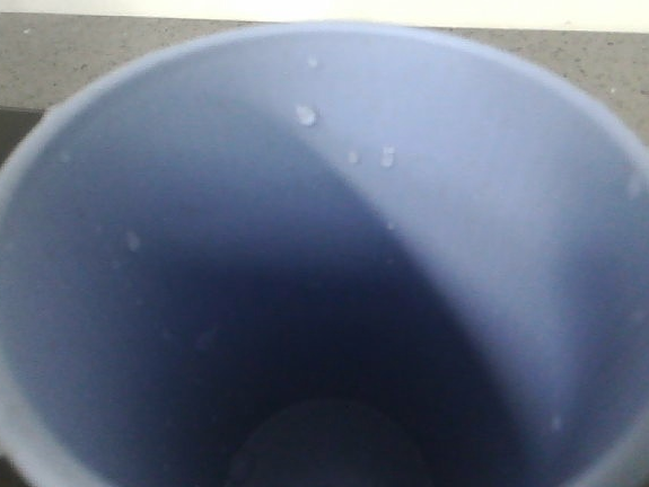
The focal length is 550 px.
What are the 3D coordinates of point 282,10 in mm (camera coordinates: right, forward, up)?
(-24, 312, 132)

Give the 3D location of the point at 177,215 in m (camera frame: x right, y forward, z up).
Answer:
(-0.024, 0.091, 0.005)

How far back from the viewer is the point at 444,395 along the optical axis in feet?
0.316

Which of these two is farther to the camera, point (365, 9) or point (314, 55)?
point (365, 9)

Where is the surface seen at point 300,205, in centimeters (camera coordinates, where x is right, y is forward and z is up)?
(-0.4, 9.6, 0.7)

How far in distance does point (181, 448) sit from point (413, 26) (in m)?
0.273

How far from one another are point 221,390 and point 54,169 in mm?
46

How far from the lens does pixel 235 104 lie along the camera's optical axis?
0.281 feet

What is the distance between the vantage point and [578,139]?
0.255 feet

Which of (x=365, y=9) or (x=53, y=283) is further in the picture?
(x=365, y=9)

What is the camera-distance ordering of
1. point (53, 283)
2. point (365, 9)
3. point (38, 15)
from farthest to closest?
point (38, 15) > point (365, 9) > point (53, 283)

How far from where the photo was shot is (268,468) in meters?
0.140

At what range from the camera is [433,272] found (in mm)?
103

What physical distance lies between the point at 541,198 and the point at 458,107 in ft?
0.061

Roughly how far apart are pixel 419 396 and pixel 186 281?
0.056 meters

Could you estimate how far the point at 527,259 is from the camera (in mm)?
87

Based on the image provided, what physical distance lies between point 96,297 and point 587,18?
279mm

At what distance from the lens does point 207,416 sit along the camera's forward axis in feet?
0.294

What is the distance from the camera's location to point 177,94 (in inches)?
3.28

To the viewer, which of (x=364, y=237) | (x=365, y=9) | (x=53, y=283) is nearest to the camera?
(x=53, y=283)

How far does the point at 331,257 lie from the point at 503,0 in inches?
9.03

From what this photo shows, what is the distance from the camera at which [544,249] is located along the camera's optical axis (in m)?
0.084
